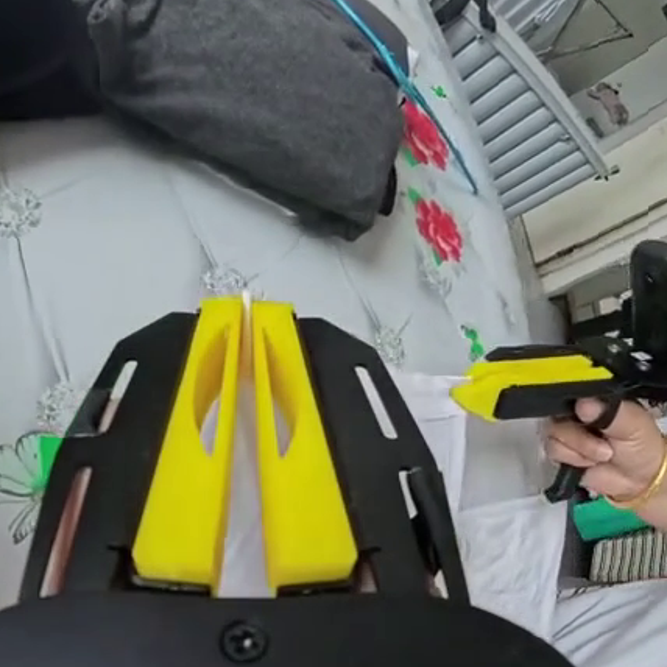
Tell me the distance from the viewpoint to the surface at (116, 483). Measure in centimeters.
Depth: 7 cm.

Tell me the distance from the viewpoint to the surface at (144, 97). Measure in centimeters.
Depth: 17 cm.

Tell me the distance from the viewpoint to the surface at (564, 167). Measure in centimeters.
Depth: 159 cm.

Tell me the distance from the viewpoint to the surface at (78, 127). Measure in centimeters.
Depth: 17 cm.

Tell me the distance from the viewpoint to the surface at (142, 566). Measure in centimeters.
Depth: 6 cm.

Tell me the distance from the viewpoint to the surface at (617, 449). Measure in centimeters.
Depth: 24 cm.

